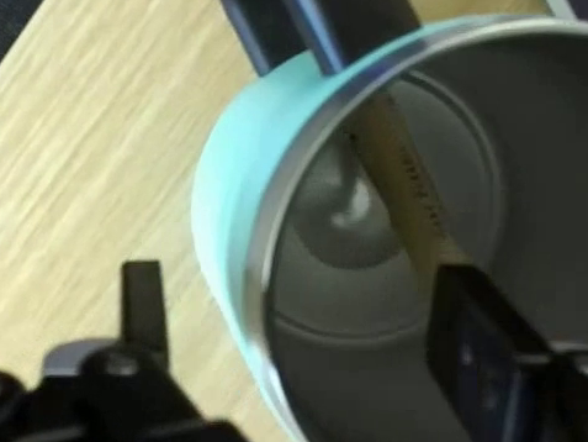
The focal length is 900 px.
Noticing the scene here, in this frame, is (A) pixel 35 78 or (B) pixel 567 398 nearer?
(B) pixel 567 398

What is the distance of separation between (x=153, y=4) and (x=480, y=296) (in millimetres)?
135

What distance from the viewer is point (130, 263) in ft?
0.518

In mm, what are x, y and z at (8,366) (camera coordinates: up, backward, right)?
(-42, -254, -83)

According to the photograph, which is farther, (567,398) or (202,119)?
(202,119)

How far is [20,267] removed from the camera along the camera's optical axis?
25.0 centimetres

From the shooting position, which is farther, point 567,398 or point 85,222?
point 85,222

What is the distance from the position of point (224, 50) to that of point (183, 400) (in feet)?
0.507

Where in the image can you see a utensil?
[402, 177]

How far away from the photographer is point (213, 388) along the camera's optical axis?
10.58 inches

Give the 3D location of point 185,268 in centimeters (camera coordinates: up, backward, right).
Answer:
(-1.4, -26.1, -3.2)

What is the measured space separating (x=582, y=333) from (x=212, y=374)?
0.338ft

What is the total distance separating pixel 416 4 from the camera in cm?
26.2

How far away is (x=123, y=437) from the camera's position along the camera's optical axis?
10.6cm

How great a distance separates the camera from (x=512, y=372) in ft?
0.461

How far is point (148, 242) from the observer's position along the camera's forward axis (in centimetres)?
25.7

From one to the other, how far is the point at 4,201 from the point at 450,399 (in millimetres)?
139

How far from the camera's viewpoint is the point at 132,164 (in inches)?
9.96
